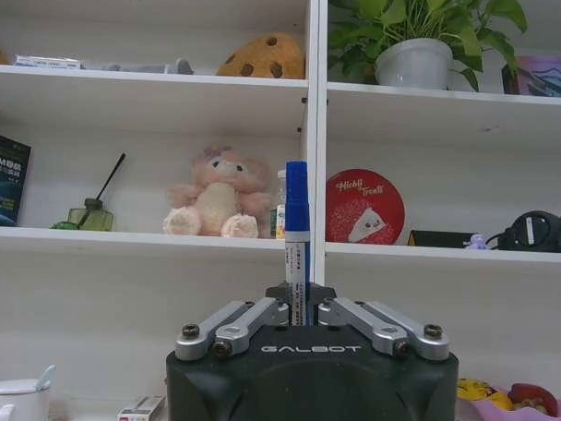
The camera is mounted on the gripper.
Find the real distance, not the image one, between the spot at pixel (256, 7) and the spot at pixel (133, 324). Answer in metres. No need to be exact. 0.82 m
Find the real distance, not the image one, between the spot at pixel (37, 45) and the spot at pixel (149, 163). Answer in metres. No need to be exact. 0.47 m
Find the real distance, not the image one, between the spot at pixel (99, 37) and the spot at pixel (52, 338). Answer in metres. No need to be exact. 0.77 m
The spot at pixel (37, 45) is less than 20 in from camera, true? No
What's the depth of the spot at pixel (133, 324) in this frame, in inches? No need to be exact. 31 in
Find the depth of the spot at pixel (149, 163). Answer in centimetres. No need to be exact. 89 cm
